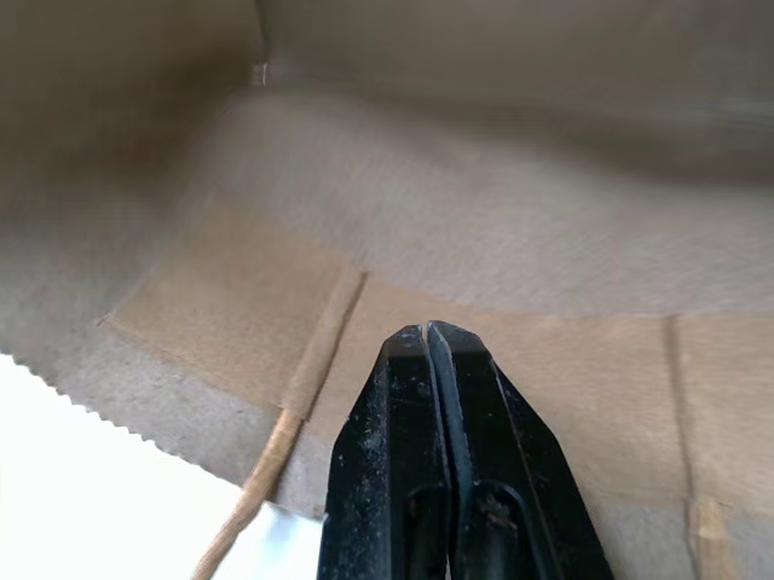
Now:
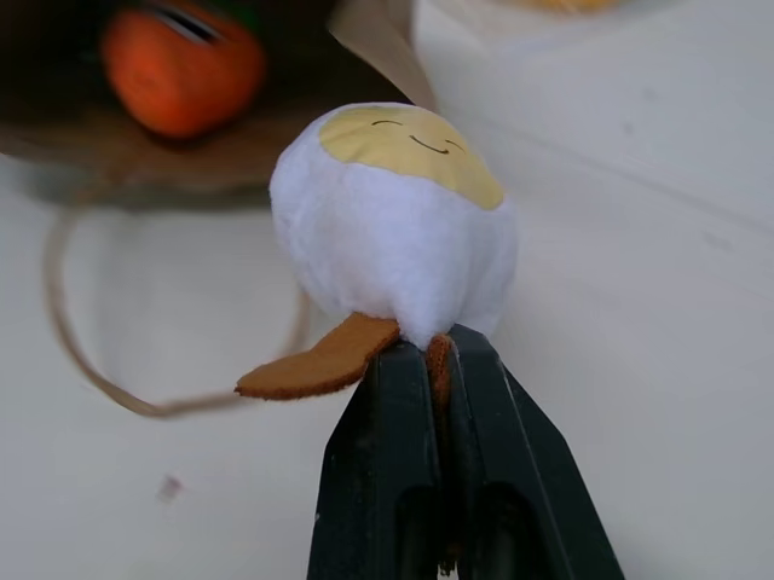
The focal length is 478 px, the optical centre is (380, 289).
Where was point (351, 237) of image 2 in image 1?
out of view
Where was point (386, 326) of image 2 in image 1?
moved
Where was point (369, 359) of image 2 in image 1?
on the gripper
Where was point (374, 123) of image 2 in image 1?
out of view
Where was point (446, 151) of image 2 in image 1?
out of view
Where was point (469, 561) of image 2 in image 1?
on the gripper
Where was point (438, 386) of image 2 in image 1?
on the gripper
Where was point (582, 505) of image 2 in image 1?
on the gripper
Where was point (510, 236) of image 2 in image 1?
out of view
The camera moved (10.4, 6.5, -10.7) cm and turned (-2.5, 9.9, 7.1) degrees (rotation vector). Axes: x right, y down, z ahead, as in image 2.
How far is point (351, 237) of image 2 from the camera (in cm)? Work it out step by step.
Same point in image 1: out of view, so can't triangulate
Depth by eye ≈ 10.1 cm
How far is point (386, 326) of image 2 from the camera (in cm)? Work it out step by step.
Same point in image 1: it moved, so can't triangulate
Depth by eye ≈ 8.9 cm
